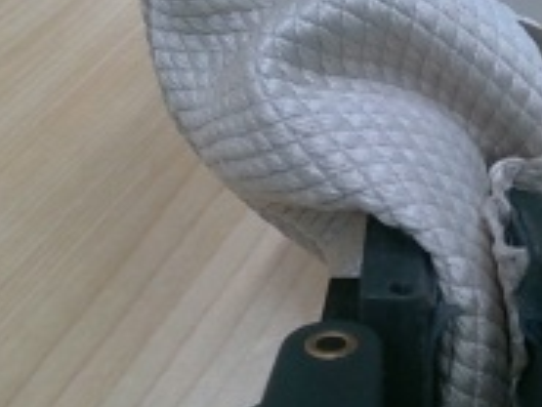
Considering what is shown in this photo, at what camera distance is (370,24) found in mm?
87

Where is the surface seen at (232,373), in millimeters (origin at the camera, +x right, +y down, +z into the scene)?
(-9, 45, 175)

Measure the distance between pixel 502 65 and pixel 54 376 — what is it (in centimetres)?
14.8

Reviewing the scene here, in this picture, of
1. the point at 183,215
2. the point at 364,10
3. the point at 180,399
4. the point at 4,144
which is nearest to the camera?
the point at 364,10

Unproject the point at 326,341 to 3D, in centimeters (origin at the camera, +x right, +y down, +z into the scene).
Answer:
(0.6, 1.5, 7.1)

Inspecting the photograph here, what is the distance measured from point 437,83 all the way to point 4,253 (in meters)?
0.155

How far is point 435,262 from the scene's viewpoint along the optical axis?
0.087 m

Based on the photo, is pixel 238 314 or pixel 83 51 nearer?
pixel 238 314

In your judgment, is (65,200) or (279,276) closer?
(279,276)

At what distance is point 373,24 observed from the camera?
8.7 cm

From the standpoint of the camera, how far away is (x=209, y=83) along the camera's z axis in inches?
3.86

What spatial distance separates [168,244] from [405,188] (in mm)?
118

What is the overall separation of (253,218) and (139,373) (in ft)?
0.172

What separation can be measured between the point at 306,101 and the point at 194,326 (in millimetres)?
108

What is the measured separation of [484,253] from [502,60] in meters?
0.028

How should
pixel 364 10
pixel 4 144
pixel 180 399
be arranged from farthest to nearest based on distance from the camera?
pixel 4 144 > pixel 180 399 > pixel 364 10

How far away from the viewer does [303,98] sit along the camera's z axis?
0.089 metres

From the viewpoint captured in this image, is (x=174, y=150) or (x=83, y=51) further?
(x=83, y=51)

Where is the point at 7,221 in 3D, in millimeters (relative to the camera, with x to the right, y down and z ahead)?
(-77, 5, 209)

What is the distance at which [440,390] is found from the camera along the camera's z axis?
0.085 metres

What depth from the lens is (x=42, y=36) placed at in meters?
0.238

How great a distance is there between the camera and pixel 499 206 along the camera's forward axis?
0.093m

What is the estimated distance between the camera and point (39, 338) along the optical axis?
19.1 cm
